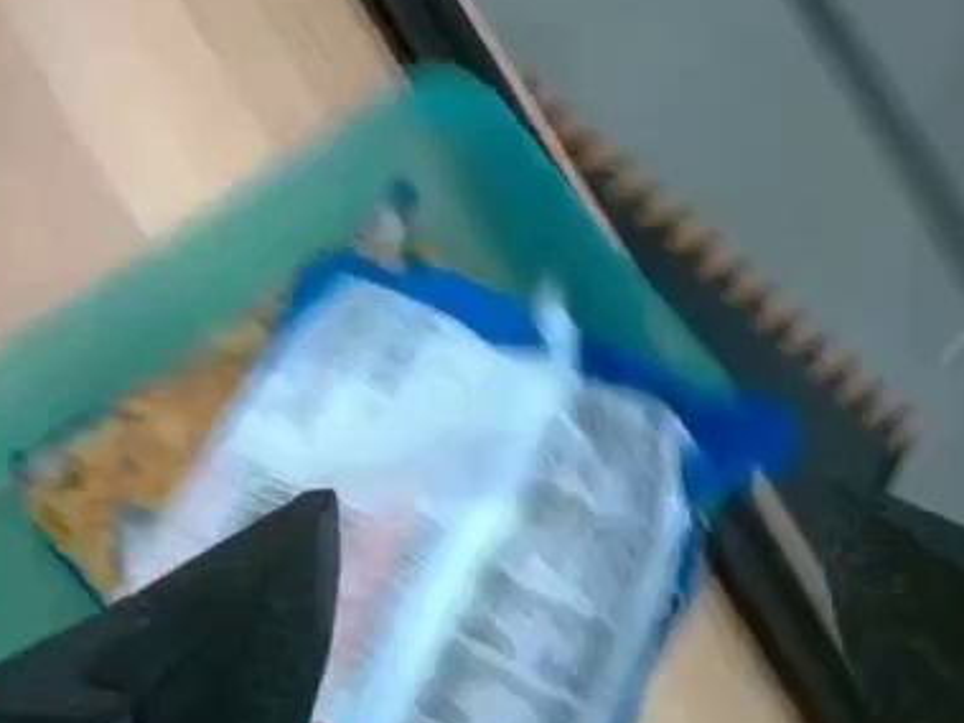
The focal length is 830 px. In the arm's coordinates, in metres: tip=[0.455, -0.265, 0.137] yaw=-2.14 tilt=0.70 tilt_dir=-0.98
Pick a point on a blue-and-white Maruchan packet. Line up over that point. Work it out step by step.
Blue-and-white Maruchan packet: pixel (443, 528)
Going straight down, the gripper lands at: (456, 569)
Error right in the image ≈ -0.002 m
Error up in the image ≈ 0.008 m
Image right, in the arm's axes = (cos(yaw), sin(yaw)) = (cos(-2.14), sin(-2.14)) = (-0.539, -0.842)
Image up, in the arm's axes = (-sin(yaw), cos(yaw)) = (0.842, -0.539)
Move = error right * image right + error up * image up = -0.002 * (-0.539, -0.842) + 0.008 * (0.842, -0.539) = (0.008, -0.003) m
Goal = tip + move = (0.455, -0.265) + (0.008, -0.003) = (0.463, -0.268) m
Length of the move = sqrt(0.008^2 + (-0.003)^2) = 0.009 m
Lined up before the move (within 0.02 m)? 0.009 < 0.02, so yes
